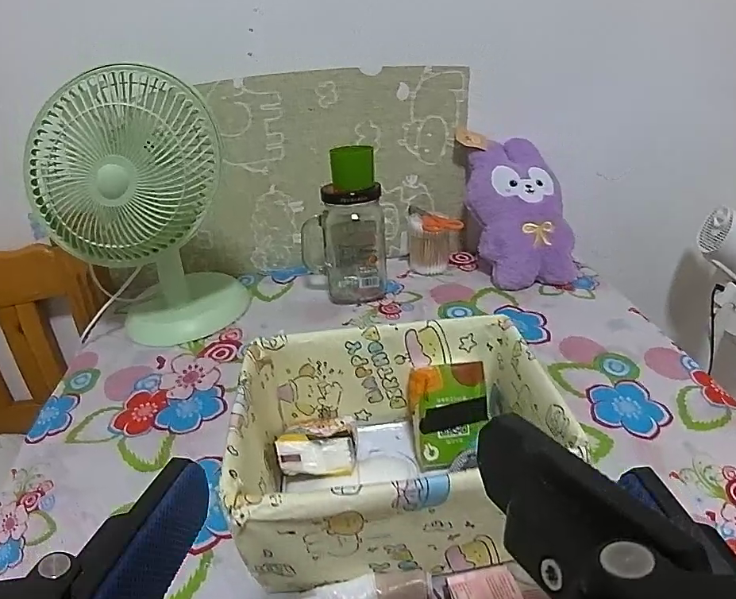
Estimate the distance from the camera to pixel x=287, y=243. Give it in inches. Format: JSON
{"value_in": 28.4}
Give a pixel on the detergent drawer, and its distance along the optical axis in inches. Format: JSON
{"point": null, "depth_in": null}
is pixel x=364, y=309 behind the pale yellow cartoon-print fabric box at x=370, y=531 depth-wise
Format: JSON
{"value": true}
